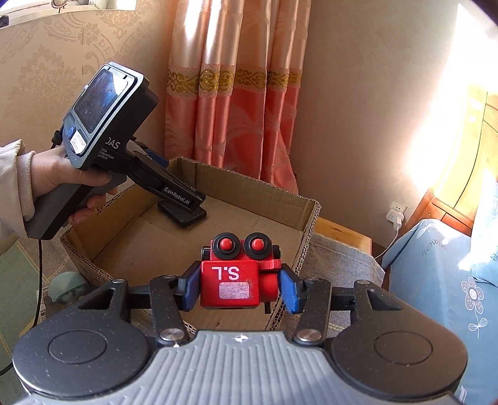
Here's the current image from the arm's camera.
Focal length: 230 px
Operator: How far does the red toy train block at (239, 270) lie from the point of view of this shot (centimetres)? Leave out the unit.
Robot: 12.1
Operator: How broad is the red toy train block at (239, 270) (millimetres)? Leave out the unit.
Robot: 42
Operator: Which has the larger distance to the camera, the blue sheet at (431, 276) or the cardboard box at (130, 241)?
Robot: blue sheet
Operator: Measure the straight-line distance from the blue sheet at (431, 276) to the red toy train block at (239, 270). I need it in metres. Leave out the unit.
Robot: 0.741
